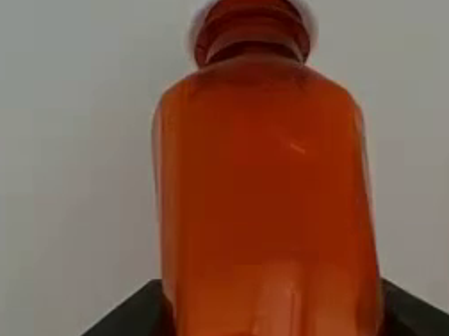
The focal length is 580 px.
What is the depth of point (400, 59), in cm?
20.1
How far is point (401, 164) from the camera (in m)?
0.198
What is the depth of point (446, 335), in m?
0.078
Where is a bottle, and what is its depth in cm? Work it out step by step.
Position in the image: (269, 269)
Edge pixels: (161, 229), (371, 223)
Size in the image = √((371 - 161)² + (229 - 223)²) = 210 px
Real size ≈ 3.3 cm
Distance from the camera = focal length × real size / size in the image = 580 × 3.3 / 210 = 9.1 cm
